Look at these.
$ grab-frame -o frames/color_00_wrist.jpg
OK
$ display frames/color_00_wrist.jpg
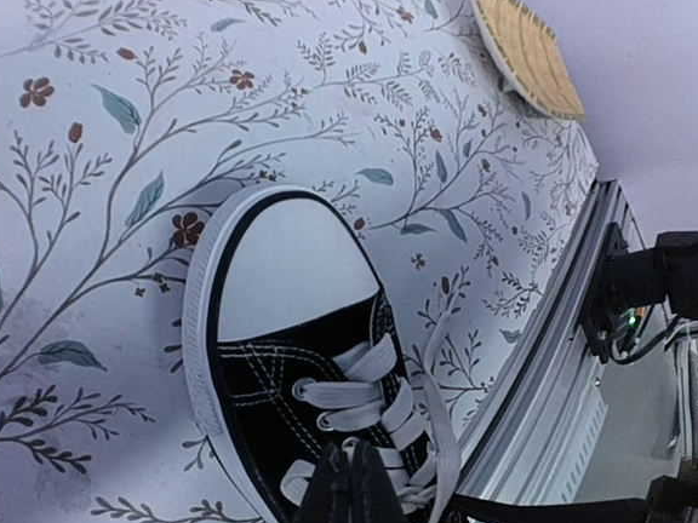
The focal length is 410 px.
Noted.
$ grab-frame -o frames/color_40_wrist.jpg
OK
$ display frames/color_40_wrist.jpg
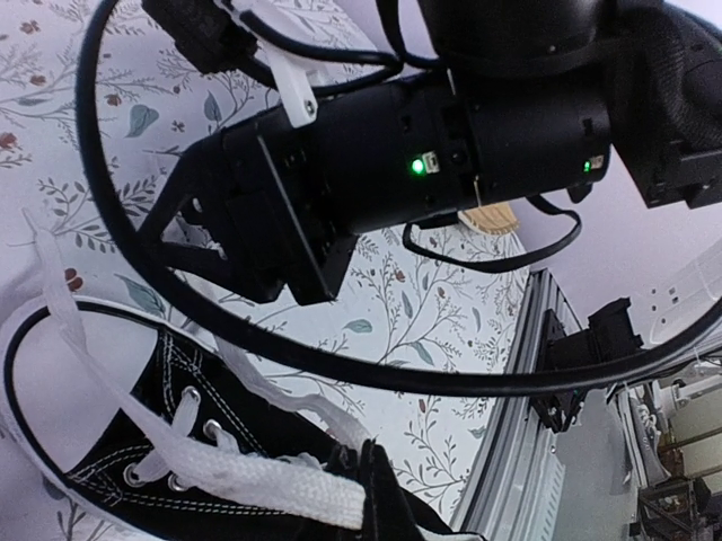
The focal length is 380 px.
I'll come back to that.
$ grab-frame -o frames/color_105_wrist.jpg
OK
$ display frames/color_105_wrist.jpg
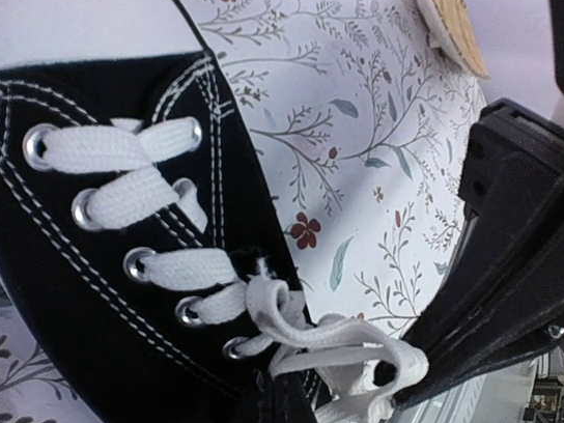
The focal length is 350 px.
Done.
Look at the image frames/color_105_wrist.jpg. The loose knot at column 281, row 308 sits 0.085m from the camera.
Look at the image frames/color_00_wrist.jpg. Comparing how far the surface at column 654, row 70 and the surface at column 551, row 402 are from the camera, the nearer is the surface at column 551, row 402.
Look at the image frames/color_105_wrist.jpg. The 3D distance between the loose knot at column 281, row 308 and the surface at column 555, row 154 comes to 0.095m.
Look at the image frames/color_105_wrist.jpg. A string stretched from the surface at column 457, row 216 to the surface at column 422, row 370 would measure 0.262m.
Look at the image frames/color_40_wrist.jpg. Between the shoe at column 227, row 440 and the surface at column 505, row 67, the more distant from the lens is the shoe at column 227, row 440.
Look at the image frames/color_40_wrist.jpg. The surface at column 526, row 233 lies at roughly 0.610m from the camera.
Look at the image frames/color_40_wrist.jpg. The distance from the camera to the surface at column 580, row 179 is 0.116m.
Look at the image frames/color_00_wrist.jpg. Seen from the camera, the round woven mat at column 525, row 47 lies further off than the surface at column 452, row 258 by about 0.144m.
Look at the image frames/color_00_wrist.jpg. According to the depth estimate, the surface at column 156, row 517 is 0.131m from the camera.
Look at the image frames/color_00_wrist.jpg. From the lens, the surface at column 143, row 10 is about 0.170m away.
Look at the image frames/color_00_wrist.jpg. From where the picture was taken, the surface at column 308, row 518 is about 0.064m away.
